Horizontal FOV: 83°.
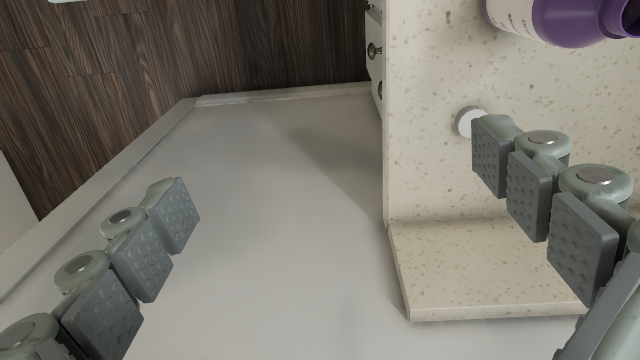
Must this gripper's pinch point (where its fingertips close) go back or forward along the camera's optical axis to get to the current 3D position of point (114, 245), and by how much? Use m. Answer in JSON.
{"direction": "back", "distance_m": 0.036}

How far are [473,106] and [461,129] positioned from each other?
31mm

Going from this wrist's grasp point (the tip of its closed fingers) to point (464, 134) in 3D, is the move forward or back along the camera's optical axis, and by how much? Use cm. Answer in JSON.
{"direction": "forward", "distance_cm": 29.9}

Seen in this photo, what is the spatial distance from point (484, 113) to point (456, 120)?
0.032 m

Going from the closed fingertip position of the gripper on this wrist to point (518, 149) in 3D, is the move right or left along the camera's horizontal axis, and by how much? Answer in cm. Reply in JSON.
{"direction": "right", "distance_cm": 5.9}

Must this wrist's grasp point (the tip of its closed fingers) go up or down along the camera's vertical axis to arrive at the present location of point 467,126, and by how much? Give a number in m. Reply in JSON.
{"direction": "up", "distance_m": 0.062}

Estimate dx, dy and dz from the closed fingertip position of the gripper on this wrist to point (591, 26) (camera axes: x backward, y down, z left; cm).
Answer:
(-10.3, -10.3, -18.6)

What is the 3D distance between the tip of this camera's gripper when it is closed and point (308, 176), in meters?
0.576

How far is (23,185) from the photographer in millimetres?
1482

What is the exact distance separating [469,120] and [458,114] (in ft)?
0.051

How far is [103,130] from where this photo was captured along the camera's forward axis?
53.49 inches

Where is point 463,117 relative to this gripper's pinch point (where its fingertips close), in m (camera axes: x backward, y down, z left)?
(-0.289, -0.072, -0.170)

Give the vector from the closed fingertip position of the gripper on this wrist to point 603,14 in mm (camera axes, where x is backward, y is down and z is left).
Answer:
(-89, -105, -184)

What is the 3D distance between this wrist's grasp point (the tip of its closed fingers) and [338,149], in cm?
67.8

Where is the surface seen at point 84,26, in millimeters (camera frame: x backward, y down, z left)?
(-1182, -496, 762)

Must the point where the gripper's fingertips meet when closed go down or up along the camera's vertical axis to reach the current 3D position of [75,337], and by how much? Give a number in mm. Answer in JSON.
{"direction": "down", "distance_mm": 43}

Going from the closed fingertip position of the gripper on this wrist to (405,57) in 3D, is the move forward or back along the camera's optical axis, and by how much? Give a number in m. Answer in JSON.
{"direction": "forward", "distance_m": 0.271}

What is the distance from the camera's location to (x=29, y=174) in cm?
145.6

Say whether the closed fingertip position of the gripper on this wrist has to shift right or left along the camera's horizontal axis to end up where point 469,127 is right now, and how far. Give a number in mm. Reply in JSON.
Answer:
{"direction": "right", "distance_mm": 180}

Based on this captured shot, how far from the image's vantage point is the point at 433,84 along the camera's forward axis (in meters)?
0.435
